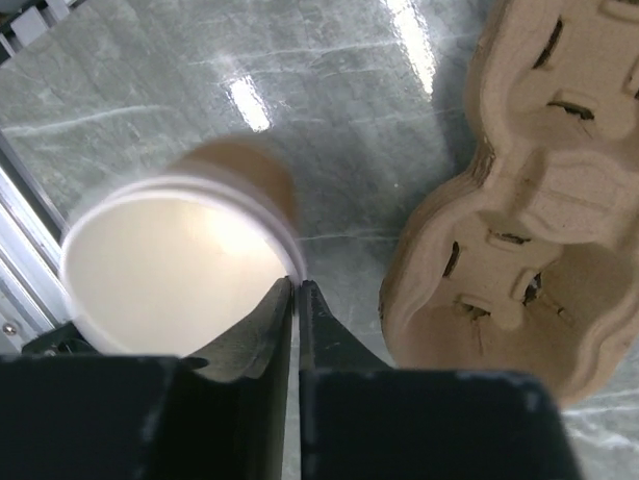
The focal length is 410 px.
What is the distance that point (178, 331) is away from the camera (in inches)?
6.71

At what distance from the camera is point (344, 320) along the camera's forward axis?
26.8 centimetres

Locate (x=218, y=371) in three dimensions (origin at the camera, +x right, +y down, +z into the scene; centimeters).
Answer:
(-1.7, 2.2, 6.9)

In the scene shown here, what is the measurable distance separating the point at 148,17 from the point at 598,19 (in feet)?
0.712

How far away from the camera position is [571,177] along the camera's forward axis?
0.157 m

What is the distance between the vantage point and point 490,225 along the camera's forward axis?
0.675 ft

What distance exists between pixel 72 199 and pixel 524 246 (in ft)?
0.895

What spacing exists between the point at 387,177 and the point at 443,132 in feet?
0.125

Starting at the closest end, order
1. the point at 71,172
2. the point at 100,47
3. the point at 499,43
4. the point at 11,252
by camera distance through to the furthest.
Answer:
the point at 499,43, the point at 100,47, the point at 71,172, the point at 11,252

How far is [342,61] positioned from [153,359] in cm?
21.0

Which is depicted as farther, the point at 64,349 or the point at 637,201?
the point at 64,349

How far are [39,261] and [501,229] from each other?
0.969 feet

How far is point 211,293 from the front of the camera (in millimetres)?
183

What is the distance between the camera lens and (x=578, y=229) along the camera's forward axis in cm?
16.4

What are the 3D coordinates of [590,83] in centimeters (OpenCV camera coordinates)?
(12.1, -6.9, 18.1)

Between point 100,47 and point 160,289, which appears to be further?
point 100,47

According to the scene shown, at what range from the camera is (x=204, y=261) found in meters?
0.187

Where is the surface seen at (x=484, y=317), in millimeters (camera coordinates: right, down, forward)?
(91, 43, 226)

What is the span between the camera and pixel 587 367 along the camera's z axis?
186mm

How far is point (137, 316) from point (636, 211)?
20.4 centimetres

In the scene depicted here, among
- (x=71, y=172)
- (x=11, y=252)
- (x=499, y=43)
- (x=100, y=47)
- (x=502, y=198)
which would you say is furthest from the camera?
(x=11, y=252)

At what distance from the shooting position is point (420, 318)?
207 millimetres
